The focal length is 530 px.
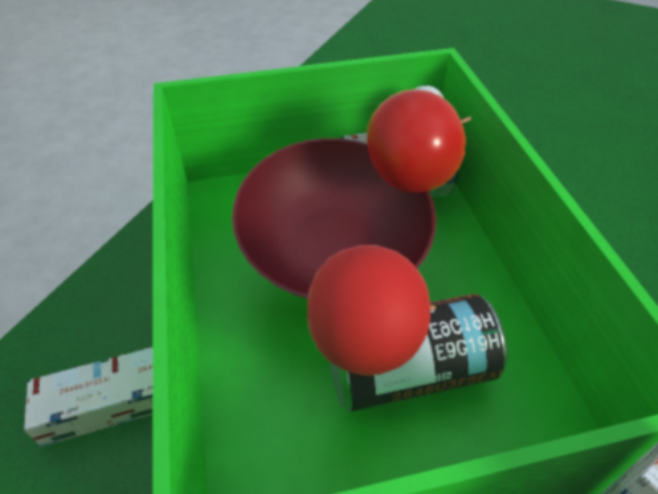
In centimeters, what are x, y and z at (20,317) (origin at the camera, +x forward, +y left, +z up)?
(126.9, 73.4, -16.7)

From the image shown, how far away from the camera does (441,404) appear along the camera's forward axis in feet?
1.328

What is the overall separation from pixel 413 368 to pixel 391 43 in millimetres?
582

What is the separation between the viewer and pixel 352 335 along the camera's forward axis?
298 mm

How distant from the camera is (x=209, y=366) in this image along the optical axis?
0.428 metres

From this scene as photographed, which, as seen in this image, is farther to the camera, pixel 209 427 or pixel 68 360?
pixel 68 360

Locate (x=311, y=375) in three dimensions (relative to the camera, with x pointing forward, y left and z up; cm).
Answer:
(42.2, 1.4, -10.2)

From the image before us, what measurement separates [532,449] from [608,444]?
0.039 metres

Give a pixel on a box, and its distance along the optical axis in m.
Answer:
(90, 397), 0.382 m

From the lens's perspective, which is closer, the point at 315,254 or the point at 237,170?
the point at 315,254

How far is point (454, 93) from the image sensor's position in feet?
1.762

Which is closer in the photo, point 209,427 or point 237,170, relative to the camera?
point 209,427

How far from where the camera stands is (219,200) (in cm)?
55.9

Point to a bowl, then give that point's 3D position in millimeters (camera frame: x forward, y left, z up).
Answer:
[325, 211], at (488, 4, 33)

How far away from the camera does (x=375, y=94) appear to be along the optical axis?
0.550 m

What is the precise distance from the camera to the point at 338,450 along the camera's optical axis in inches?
15.04

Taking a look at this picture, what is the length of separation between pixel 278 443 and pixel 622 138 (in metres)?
0.535

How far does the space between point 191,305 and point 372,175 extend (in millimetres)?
197

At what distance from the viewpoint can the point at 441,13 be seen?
2.819 ft
